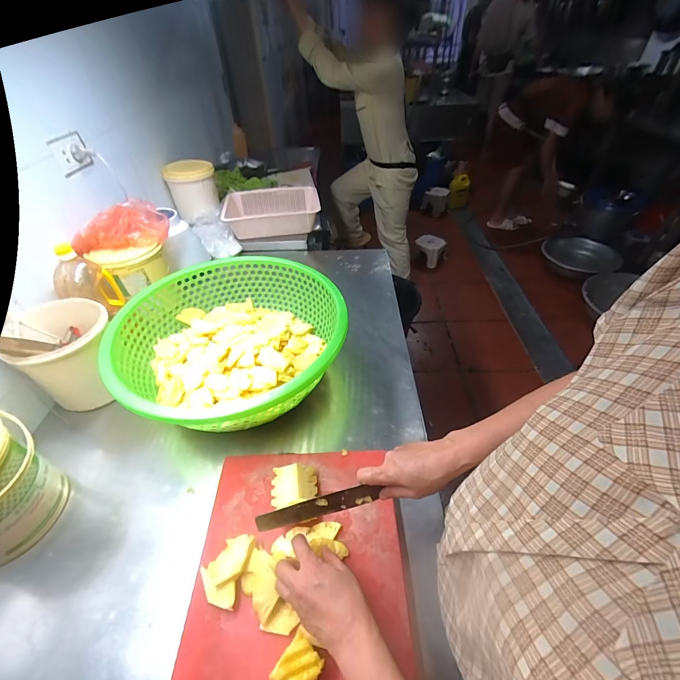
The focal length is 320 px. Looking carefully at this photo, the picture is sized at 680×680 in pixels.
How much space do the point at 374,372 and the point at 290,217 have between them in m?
0.642

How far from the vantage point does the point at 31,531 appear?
1.630ft

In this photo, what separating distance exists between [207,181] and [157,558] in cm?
110.9

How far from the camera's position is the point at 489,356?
184.0 cm

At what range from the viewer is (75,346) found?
59.9cm

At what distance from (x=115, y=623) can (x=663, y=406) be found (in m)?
0.660

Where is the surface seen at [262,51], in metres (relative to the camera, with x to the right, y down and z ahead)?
(-0.515, -1.922, 2.160)

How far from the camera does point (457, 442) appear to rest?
1.371ft

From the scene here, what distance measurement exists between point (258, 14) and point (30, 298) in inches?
77.62

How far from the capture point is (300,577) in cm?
39.2

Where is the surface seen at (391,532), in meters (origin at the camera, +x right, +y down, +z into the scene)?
(0.080, 0.297, 0.499)

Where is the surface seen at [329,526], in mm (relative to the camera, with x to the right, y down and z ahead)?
(-16, 290, 502)

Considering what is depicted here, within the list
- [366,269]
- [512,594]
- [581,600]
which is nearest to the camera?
[581,600]

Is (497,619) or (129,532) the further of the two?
(129,532)

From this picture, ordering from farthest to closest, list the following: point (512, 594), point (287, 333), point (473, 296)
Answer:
1. point (473, 296)
2. point (287, 333)
3. point (512, 594)

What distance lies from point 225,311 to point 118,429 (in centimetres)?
34.0

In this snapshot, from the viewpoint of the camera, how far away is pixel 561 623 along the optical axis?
176 mm

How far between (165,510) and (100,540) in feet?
0.314

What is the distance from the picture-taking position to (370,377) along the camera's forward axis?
29.30 inches

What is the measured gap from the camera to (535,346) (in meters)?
1.871

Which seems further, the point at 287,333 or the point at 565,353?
the point at 565,353

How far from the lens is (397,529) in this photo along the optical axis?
0.503 metres

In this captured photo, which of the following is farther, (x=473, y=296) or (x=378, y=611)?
(x=473, y=296)
